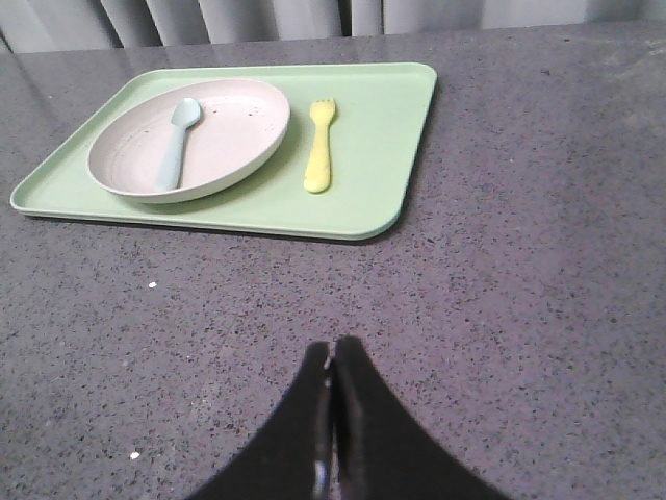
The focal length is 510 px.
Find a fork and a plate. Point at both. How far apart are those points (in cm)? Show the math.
Fork: at (323, 109), depth ≈ 51.2 cm
Plate: at (241, 129), depth ≈ 51.5 cm
Difference in the image plane ≈ 8.4 cm
Depth difference = 51.5 − 51.2 = 0.3 cm
Straight-line distance = √(difference in the image plane² + depth difference²) = √(8.4² + 0.3²) = 8.4 cm
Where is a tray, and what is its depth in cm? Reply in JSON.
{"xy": [382, 99], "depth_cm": 52.0}
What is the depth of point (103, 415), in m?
0.313
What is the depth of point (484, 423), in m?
0.271
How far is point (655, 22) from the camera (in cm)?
54.7
